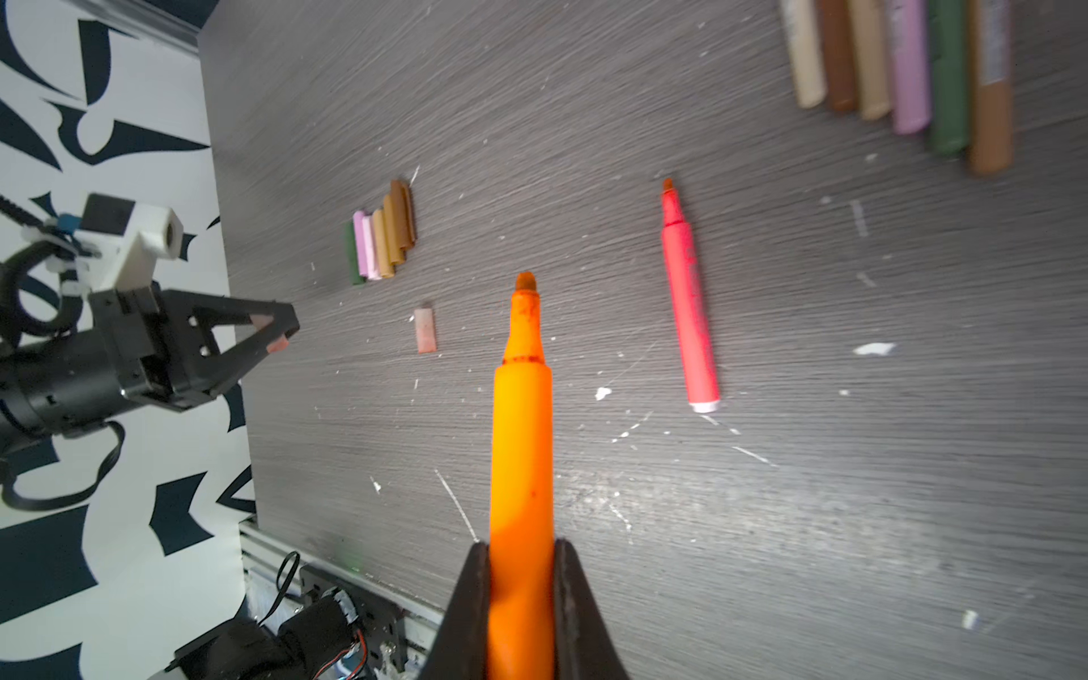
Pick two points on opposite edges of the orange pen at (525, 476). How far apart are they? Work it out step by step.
Actual size ≈ 1.4 cm
Edges: (492, 475), (552, 477)
Apparent size = √((552 − 492)² + (477 − 475)²) = 60 px
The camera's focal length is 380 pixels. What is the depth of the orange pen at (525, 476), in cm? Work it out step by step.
Distance = focal length × actual size ÷ apparent size = 380 × 1.4 ÷ 60 = 8.9 cm
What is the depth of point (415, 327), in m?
0.365
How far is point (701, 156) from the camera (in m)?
0.212
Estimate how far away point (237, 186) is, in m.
0.579
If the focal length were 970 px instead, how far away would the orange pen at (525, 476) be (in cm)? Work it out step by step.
Distance = focal length × actual size ÷ apparent size = 970 × 1.4 ÷ 60 = 22.6 cm
